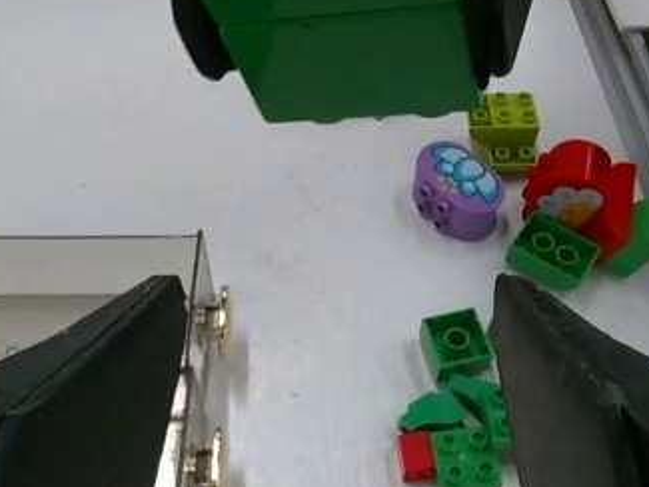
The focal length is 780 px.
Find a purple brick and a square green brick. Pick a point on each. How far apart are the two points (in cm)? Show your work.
Purple brick: pixel (458, 190), depth: about 48.4 cm
Square green brick: pixel (506, 120), depth: about 51.0 cm
Offset in the image plane: about 5.8 cm
Depth offset = 51.0 - 48.4 = 2.6 cm
Distance = sqrt(offset in the image plane^2 + depth offset^2) = sqrt(5.8^2 + 2.6^2) = 6.4 cm
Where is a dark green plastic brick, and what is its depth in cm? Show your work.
Pixel: (452, 340)
Edge pixels: (447, 314), (463, 372)
Span in the image = sqrt((463 - 447)^2 + (372 - 314)^2) = 60 px
Real span: about 3.5 cm
Depth = focal length * real span / span in the image = 780 * 3.5 / 60 = 45.5 cm
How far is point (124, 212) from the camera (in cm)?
50.0
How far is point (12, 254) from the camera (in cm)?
43.1
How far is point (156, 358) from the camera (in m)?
0.129
